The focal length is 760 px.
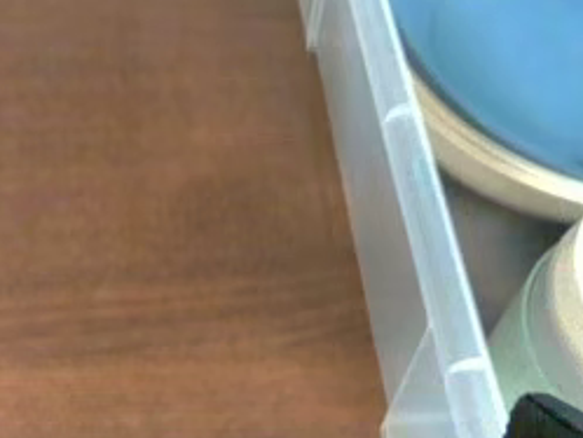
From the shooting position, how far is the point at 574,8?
42.9cm

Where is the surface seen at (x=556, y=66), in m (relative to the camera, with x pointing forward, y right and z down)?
(0.414, 0.132, -0.078)

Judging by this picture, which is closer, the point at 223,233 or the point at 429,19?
the point at 223,233

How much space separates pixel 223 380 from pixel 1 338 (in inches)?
3.92

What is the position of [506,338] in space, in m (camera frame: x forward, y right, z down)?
(0.276, 0.070, 0.040)

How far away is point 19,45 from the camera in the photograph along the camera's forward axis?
405 mm

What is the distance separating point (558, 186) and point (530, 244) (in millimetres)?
63

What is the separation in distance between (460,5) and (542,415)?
35.2cm

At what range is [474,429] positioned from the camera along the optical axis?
202 mm

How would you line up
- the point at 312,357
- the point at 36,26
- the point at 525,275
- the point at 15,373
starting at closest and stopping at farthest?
the point at 15,373
the point at 312,357
the point at 525,275
the point at 36,26

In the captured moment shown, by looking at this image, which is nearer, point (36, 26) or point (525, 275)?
point (525, 275)

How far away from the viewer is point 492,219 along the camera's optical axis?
15.30 inches

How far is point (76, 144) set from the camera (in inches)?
14.88

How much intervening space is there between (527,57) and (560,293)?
8.08 inches

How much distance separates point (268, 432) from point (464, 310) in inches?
5.54

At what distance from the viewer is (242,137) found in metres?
0.396

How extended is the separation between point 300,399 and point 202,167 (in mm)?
123

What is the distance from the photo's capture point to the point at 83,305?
0.337 m

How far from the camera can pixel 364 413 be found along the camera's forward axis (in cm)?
33.6

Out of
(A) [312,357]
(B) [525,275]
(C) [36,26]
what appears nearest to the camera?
(A) [312,357]

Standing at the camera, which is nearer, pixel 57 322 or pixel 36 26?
pixel 57 322

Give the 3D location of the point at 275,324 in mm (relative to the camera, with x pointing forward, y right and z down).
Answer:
(349, -9, 47)

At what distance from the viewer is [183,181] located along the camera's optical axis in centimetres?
37.8
